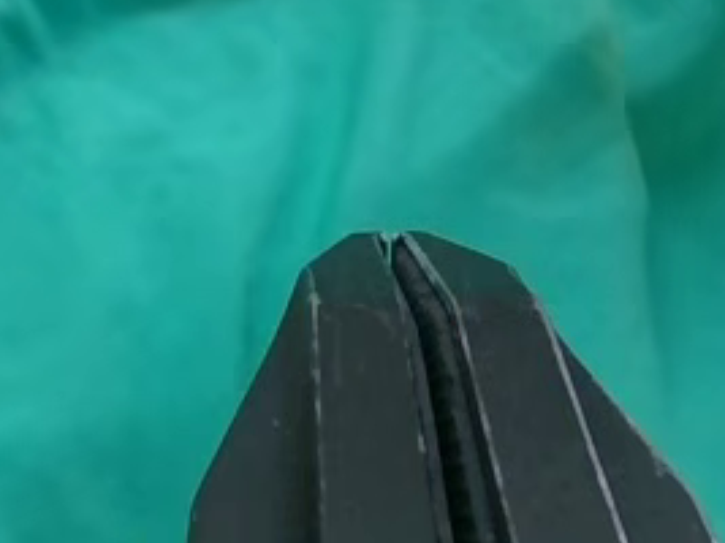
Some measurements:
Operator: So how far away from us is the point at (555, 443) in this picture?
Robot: 6.8 centimetres
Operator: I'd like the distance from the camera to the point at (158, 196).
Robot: 20.0 centimetres
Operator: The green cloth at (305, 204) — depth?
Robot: 19.4 centimetres
